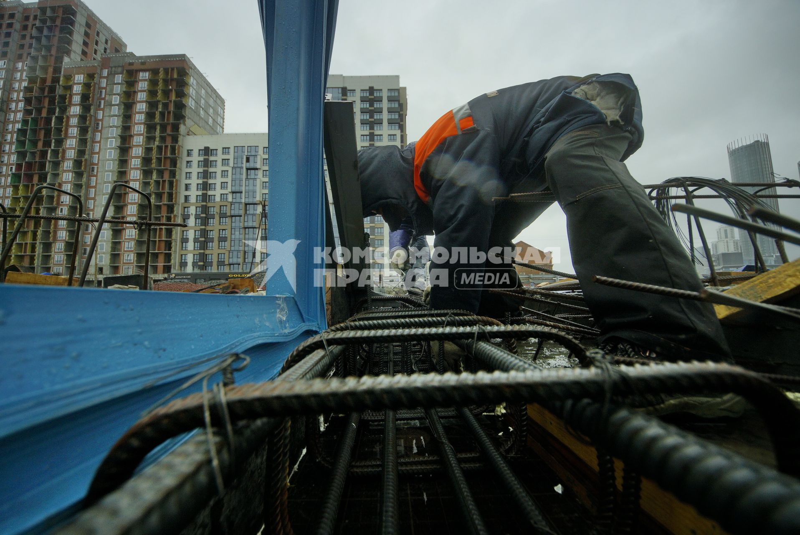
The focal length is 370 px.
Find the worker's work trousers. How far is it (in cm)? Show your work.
Location: (621, 247)
Edge pixels: (553, 146), (695, 357)
Size in the image = sqrt((695 - 553)**2 + (357 - 146)**2) = 254 px
Actual size ~ 75.0 cm
Depth = focal length * actual size / size in the image = 370 * 75.0 / 254 = 109.3 cm
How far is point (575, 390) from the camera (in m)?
0.523
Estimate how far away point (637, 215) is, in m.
1.076
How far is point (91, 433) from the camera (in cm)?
61.6
